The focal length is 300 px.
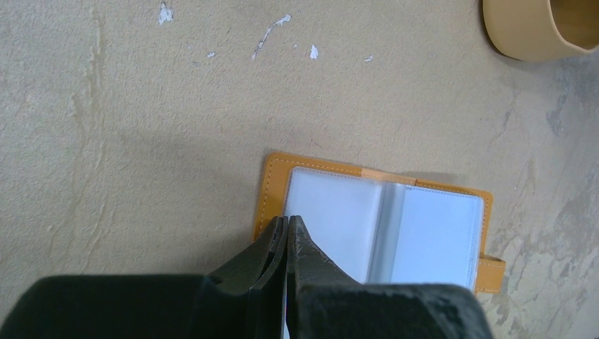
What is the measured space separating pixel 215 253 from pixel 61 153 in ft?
0.238

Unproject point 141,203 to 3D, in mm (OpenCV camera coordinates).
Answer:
(-67, 13, 125)

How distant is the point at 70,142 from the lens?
112 mm

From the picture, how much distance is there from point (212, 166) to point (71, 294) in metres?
0.109

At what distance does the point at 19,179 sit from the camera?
0.106 m

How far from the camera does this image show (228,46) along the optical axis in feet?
0.447

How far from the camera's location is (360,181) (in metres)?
0.174

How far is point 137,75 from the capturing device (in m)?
0.120

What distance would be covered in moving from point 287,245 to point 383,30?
0.142 m

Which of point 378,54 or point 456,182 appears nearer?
point 378,54

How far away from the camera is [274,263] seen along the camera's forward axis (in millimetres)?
87

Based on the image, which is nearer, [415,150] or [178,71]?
[178,71]

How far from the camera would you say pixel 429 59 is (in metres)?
0.198

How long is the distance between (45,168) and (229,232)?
0.074 m

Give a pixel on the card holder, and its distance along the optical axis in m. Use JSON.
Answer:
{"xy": [381, 226], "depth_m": 0.179}

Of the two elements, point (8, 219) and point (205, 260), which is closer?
point (8, 219)

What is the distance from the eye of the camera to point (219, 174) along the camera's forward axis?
13.9 centimetres

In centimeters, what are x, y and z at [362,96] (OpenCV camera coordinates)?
(3.3, -4.4, 17.5)
